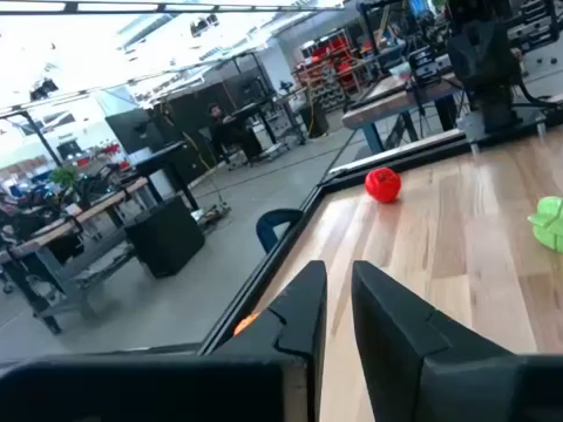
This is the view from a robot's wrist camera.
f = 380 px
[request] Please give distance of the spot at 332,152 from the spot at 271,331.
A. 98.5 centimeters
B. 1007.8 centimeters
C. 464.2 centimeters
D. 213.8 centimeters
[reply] C.
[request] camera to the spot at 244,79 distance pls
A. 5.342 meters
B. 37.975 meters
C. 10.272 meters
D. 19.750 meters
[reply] A.
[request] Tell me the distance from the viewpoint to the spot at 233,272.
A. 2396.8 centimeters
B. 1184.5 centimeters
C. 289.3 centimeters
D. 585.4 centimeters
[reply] C.
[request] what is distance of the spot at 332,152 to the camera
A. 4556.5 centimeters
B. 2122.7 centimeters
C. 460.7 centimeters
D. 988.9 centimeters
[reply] C.
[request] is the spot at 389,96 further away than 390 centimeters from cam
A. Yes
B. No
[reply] B.
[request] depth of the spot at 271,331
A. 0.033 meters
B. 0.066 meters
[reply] B.
